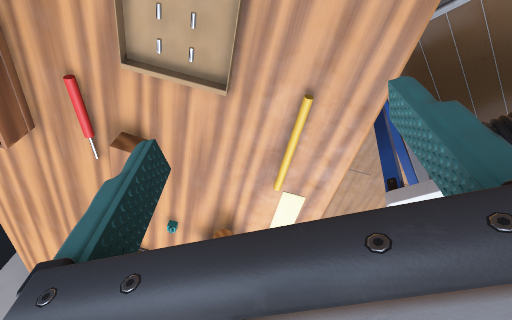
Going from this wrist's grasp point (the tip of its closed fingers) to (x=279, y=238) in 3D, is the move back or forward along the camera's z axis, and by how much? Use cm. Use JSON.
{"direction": "back", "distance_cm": 8.7}

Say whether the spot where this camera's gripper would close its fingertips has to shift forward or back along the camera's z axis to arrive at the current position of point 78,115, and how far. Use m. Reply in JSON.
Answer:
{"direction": "forward", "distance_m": 0.454}

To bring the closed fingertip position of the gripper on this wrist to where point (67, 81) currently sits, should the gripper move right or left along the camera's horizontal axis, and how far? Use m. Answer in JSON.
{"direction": "left", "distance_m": 0.340}

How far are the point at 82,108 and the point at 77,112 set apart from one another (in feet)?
0.042

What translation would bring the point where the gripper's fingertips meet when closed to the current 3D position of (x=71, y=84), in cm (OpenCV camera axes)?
(-33.6, -12.0, 41.2)

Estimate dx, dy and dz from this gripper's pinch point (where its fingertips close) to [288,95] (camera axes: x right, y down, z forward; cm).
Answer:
(4.7, -9.1, 36.8)

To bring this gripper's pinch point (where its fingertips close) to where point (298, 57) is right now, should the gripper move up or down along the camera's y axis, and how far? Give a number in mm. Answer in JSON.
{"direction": "up", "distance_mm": 140}

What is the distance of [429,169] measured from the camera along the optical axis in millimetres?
111

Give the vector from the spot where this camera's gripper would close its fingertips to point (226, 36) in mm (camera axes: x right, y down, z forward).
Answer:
(-51, -170, 321)

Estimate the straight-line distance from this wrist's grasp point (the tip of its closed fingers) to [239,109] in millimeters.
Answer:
411

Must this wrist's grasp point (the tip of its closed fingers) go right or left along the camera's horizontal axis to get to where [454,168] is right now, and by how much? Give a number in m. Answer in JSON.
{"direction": "right", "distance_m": 0.050}

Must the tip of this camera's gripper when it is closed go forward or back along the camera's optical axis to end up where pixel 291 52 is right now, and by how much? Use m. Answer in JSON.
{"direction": "forward", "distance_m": 0.321}

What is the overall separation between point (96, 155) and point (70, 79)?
181 mm

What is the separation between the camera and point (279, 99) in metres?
0.528

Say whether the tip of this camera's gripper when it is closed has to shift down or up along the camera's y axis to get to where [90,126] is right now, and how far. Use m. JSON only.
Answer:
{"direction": "up", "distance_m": 0.052}

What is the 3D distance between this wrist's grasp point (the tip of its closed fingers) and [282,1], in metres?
0.345

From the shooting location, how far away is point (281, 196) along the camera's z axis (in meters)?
0.673

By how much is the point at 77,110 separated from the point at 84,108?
0.041ft

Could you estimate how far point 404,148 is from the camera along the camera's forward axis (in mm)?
970

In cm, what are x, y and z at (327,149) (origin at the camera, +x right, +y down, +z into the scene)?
(13.1, -1.9, 57.6)
